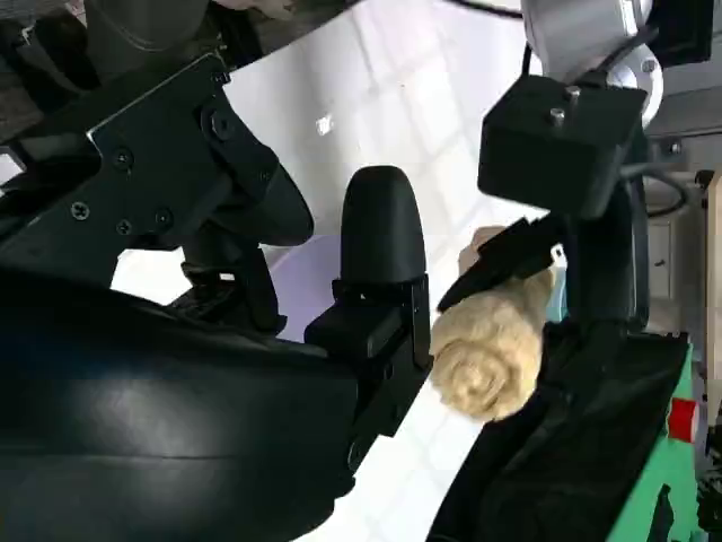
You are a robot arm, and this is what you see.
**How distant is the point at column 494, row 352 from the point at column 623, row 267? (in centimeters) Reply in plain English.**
The distance separating the point at column 623, row 267 and the point at column 494, row 352 is roughly 8.9 centimeters.

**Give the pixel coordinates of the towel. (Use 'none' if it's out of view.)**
column 491, row 344

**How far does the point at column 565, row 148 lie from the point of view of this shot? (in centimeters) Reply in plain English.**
The distance from the camera to the point at column 565, row 148 is 18.0 centimeters.

